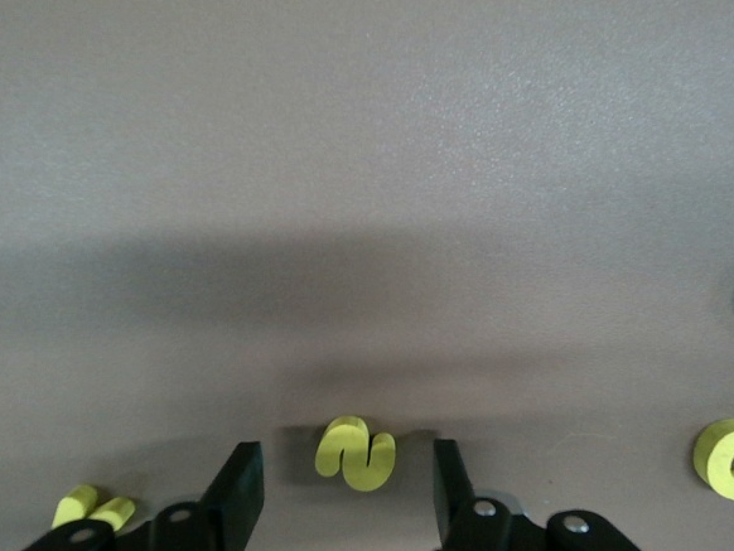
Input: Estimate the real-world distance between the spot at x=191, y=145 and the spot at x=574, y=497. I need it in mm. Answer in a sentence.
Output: Measured point to point, the spot at x=191, y=145 and the spot at x=574, y=497 are 170 mm apart.
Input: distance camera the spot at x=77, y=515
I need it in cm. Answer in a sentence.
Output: In camera coordinates, the spot at x=77, y=515 has a depth of 16.3 cm.
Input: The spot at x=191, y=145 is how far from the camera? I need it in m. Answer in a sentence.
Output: The depth of the spot at x=191, y=145 is 0.150 m.
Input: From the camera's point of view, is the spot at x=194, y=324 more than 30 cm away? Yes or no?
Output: No.
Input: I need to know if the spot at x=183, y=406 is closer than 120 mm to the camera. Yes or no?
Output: No.
